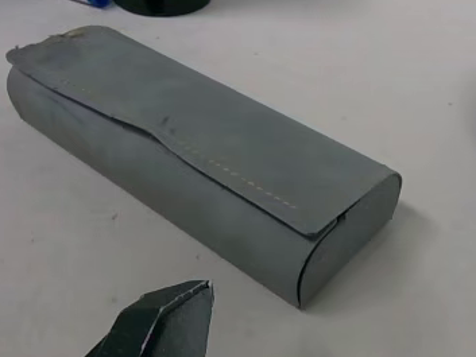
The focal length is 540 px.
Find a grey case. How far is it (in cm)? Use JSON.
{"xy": [277, 197], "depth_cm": 15.7}
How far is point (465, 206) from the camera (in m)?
0.20
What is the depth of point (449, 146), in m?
0.23
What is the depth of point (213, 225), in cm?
16.9
